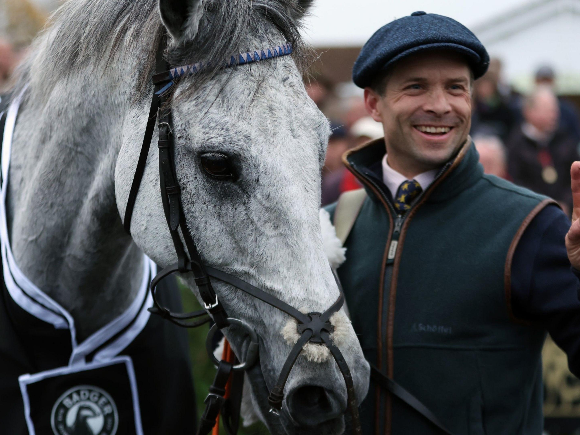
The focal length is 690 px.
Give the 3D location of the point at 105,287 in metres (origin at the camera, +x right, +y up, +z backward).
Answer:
(-0.65, -0.25, -2.47)

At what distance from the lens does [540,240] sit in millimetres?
2196

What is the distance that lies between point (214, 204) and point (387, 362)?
79cm

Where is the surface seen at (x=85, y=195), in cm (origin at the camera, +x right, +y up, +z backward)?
(-68, 7, -237)

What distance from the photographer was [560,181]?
22.4 ft

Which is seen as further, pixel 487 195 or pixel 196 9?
pixel 487 195

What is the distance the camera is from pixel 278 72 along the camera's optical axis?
6.81 ft

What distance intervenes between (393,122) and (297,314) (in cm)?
86

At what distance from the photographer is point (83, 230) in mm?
2363

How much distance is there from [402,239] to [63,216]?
3.76ft

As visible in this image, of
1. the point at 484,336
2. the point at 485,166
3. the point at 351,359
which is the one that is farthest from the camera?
the point at 485,166

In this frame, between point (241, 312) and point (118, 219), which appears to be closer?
point (241, 312)

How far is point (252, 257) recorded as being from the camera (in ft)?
6.46

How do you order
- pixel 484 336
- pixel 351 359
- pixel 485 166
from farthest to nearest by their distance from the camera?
pixel 485 166
pixel 484 336
pixel 351 359

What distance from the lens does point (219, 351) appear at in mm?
2627

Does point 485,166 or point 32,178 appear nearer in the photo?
point 32,178

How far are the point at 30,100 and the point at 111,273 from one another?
2.32ft

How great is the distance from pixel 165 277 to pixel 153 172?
657mm

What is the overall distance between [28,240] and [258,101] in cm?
100

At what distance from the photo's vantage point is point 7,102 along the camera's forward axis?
8.92 ft

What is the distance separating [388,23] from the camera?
2440mm

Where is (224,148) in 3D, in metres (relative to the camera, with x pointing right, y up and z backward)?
(-0.18, 0.19, -1.95)

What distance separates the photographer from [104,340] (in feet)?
8.17
